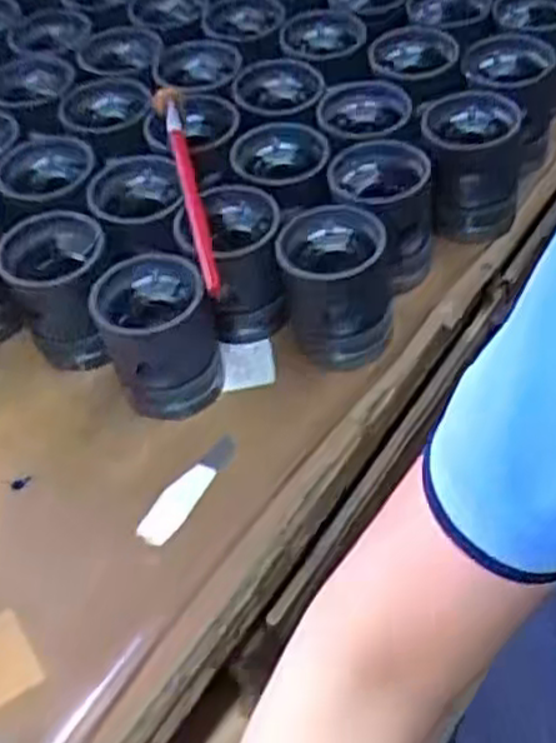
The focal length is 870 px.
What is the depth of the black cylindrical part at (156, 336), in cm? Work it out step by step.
Edge pixels: (129, 258), (191, 415)
Actual span ~ 14.7 cm
Apparent span = sqrt((191 - 129)**2 + (415 - 258)**2) = 169 px
Distance = focal length * actual span / apparent span = 870 * 14.7 / 169 = 75.7 cm
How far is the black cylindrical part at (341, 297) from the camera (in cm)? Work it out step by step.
Edge pixels: (336, 205), (336, 370)
Actual span ~ 14.4 cm
Apparent span = 370 - 205 = 165 px
Distance = focal length * actual span / apparent span = 870 * 14.4 / 165 = 75.9 cm
